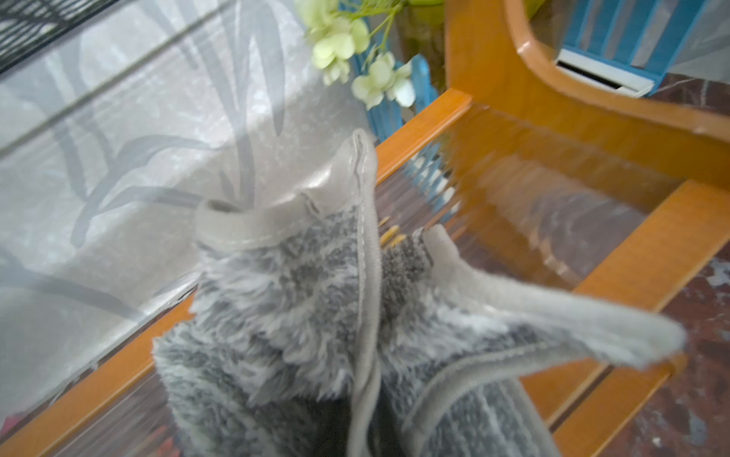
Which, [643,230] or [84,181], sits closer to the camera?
[643,230]

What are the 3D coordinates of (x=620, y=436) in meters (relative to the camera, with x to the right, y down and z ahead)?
(0.183, 0.134, 0.178)

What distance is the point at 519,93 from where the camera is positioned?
14.0 cm

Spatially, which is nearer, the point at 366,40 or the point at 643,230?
the point at 643,230

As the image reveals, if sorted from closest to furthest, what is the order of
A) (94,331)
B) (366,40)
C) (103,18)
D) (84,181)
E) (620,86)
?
(366,40), (103,18), (84,181), (620,86), (94,331)

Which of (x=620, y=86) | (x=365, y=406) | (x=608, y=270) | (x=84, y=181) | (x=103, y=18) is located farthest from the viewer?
(x=620, y=86)

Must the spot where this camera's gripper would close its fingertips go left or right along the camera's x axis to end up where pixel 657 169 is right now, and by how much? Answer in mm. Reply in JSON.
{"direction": "right", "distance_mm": 127}

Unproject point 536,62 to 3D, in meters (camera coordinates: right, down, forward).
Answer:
(0.089, -0.077, 0.127)

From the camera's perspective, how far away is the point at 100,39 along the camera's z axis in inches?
9.47

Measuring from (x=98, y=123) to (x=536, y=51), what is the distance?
391 millimetres

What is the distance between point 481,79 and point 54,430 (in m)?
0.304

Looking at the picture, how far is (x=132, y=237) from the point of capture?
1.135ft

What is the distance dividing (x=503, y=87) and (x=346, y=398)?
0.164 meters

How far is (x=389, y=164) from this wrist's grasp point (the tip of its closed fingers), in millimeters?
113

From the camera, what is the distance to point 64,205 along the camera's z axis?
291mm

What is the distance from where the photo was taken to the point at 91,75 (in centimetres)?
25.0

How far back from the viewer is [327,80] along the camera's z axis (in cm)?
21.6

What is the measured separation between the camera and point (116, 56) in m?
0.251

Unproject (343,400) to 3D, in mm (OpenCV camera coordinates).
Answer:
(-4, 45, 72)

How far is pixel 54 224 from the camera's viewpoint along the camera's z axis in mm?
297

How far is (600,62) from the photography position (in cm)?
33.6

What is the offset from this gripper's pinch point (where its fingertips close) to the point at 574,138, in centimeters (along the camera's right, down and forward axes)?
(10.9, -9.4, 3.4)

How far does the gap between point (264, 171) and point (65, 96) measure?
0.204 meters

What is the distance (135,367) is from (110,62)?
0.909 feet

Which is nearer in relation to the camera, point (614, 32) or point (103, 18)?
point (103, 18)

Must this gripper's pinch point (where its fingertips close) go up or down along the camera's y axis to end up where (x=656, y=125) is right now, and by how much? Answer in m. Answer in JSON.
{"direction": "up", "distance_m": 0.089}
